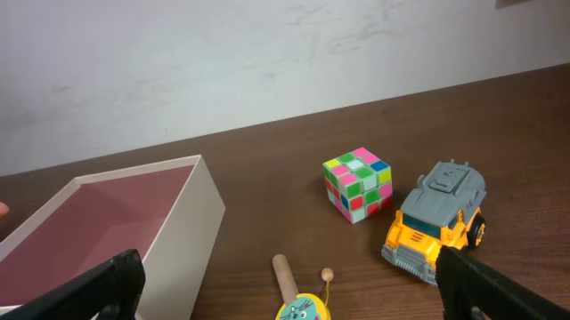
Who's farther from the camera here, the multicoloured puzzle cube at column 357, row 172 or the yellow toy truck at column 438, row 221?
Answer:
The multicoloured puzzle cube.
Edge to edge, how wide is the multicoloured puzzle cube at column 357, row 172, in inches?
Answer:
About 3.1 in.
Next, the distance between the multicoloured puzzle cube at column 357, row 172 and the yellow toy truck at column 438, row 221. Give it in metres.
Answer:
About 0.104 m.
